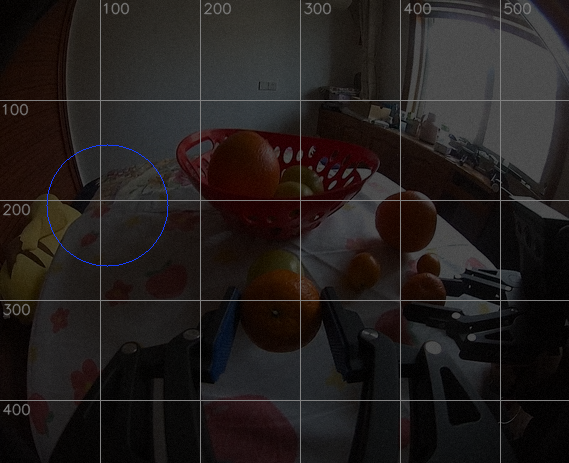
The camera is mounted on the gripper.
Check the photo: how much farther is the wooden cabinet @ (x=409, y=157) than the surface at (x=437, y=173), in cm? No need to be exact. Roughly 17 centimeters.
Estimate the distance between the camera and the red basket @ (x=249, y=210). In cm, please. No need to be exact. Roughly 19 centimeters.
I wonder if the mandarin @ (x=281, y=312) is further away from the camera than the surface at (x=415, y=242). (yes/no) No.
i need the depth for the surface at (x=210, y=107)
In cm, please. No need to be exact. Roughly 163 centimeters.
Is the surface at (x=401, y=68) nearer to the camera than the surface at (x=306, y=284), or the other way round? The surface at (x=306, y=284).
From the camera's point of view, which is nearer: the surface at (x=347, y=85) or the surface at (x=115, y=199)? The surface at (x=115, y=199).
